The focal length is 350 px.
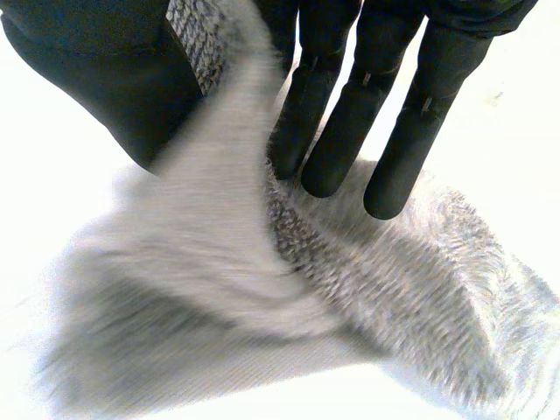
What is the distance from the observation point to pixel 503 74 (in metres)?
0.459

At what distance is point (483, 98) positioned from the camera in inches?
18.68

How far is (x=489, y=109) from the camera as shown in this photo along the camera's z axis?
47.1 cm

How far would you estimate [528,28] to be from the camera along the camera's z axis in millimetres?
436

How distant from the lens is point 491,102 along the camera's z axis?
46.9 centimetres

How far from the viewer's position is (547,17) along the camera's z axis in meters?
0.424

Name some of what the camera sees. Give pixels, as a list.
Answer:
- grey towel (289, 254)

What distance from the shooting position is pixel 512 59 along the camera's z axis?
45.1 centimetres
